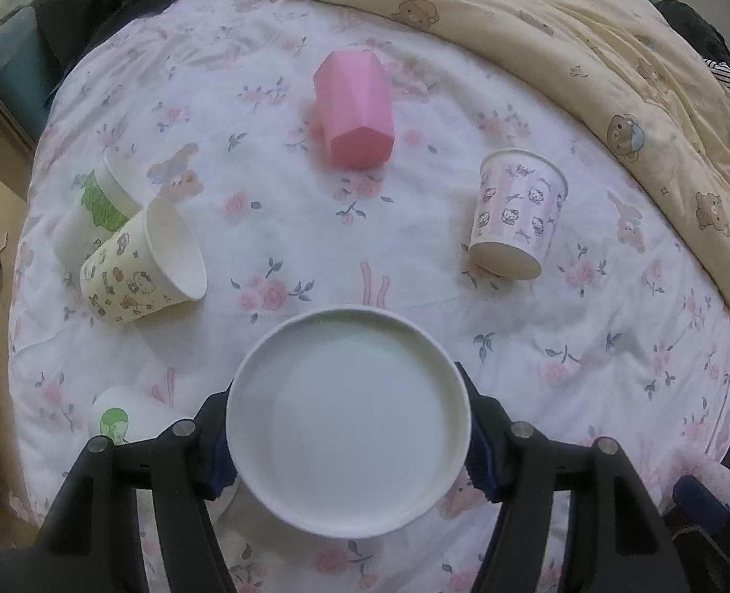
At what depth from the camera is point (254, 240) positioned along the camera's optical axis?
215 millimetres

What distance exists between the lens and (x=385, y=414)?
0.072m

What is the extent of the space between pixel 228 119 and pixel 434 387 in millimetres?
295

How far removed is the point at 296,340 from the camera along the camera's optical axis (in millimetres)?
76

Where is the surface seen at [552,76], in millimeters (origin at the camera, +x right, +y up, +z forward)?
(210, 238, 241)

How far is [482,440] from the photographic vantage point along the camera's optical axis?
7.3cm

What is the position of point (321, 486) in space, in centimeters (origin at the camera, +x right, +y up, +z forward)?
(-1.0, -4.6, 6.6)

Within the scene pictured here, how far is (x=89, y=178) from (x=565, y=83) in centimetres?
45.0

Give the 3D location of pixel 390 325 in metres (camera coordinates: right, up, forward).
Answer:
(0.006, -0.007, 0.078)

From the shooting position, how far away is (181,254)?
177mm

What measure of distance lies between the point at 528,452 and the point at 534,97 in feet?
1.191

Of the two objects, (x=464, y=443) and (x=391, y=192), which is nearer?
(x=464, y=443)

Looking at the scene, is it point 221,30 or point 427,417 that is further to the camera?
point 221,30

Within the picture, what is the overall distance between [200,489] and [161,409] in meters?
0.113

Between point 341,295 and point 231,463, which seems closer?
point 231,463

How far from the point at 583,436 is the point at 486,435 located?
7.19 inches

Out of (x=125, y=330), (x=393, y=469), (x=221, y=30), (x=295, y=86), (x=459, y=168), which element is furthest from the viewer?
(x=221, y=30)

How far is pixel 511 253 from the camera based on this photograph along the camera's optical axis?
181mm

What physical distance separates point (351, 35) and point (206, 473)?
44.0 centimetres

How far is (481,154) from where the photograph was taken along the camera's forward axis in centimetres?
25.2

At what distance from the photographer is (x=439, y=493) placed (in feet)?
0.216

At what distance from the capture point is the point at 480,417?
80mm

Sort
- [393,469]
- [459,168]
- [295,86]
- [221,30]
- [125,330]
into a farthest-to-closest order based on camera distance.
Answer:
[221,30] > [295,86] > [459,168] > [125,330] > [393,469]
